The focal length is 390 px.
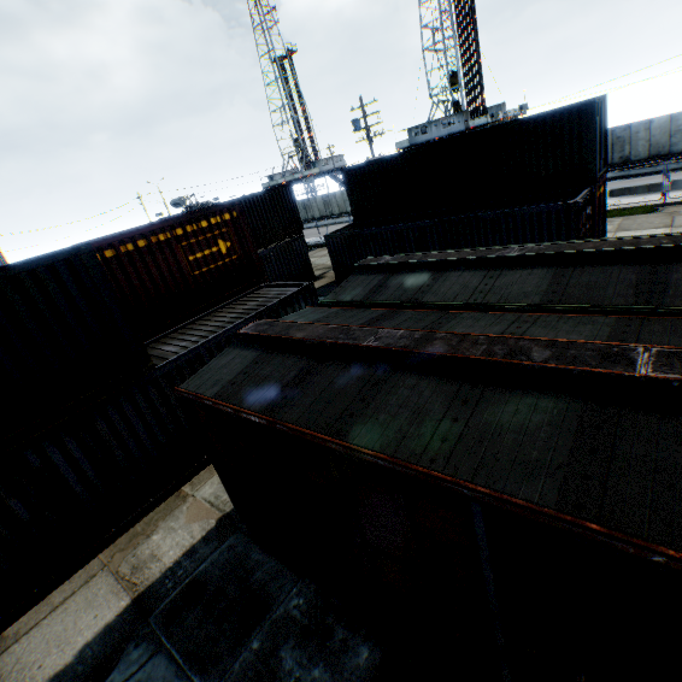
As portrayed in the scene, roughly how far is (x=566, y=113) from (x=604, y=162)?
3015mm

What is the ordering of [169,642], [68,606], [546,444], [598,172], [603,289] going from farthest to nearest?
1. [598,172]
2. [68,606]
3. [169,642]
4. [603,289]
5. [546,444]

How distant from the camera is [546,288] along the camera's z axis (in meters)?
5.87

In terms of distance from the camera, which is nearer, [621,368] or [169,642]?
[621,368]

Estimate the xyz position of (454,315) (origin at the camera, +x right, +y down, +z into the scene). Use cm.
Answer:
(178, -41, 600)

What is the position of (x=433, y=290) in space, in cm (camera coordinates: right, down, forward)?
(171, -94, 712)

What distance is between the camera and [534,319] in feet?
16.9

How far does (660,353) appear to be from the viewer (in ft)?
11.0

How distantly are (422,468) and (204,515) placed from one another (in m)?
7.03

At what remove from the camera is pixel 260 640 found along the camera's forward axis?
6023 mm

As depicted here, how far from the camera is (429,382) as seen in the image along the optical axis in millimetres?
4299

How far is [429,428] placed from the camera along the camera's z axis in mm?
3761

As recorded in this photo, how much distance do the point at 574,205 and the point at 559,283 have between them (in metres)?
9.22

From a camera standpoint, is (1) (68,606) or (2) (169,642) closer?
(2) (169,642)

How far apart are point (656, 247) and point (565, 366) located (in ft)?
11.6

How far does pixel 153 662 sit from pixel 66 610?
8.48ft

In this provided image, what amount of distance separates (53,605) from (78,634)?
46.4 inches

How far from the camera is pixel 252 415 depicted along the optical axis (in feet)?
16.7

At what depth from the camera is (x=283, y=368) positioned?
5.72 meters

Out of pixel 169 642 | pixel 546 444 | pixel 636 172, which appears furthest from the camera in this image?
pixel 636 172

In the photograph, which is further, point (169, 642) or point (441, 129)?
point (441, 129)

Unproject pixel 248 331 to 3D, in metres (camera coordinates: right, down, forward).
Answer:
(-1.65, -0.17, 6.90)

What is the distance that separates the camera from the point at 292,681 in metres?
5.43
